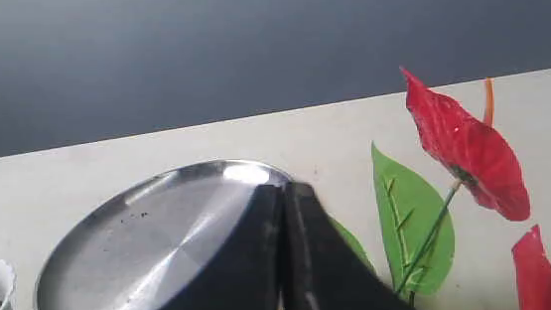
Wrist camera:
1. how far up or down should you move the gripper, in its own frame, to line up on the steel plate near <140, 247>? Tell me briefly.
Move 23.5 cm down.
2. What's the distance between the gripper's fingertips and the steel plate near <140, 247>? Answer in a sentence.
The steel plate near <140, 247> lies roughly 39.5 cm from the fingertips.
